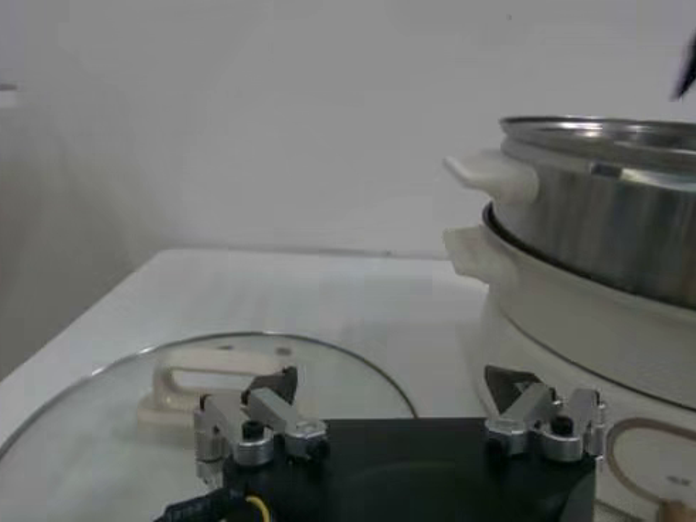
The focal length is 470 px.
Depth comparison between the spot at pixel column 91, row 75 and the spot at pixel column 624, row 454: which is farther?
the spot at pixel column 91, row 75
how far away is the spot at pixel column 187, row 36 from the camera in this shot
23.1 inches
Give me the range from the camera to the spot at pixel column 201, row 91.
24.1 inches
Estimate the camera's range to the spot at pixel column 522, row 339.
11.9 inches
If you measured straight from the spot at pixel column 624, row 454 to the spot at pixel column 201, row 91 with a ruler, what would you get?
23.5 inches
